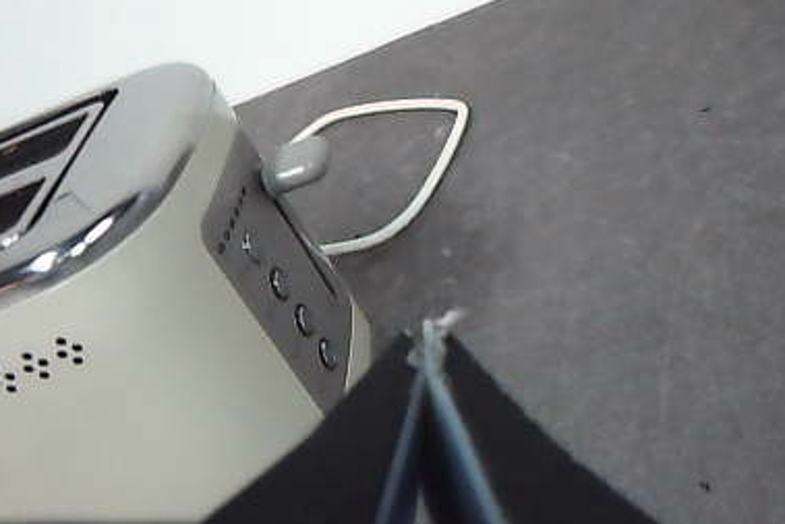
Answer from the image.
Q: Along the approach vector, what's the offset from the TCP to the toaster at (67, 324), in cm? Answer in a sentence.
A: The gripper's remaining advance to be level with the toaster at (67, 324) is 15.6 centimeters.
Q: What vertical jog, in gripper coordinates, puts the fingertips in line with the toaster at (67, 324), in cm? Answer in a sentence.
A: The up/down move of the end effector in its own frame that lines it up with the toaster at (67, 324) is 8.7 centimeters down.
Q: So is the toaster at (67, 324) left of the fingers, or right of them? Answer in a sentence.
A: With the gripper as reference, the toaster at (67, 324) sits to the left.
